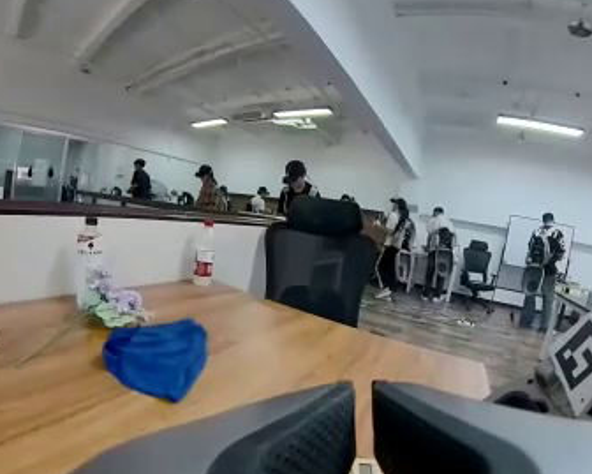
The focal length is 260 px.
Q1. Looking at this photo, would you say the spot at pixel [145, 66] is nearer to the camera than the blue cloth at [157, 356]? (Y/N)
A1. N

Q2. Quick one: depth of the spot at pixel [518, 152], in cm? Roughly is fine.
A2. 349 cm

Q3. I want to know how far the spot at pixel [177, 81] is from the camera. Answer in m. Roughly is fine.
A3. 4.78 m

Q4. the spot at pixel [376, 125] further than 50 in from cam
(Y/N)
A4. Y

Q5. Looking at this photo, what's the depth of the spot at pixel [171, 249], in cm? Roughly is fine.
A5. 92 cm

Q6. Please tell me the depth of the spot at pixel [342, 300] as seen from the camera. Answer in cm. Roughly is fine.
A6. 116 cm

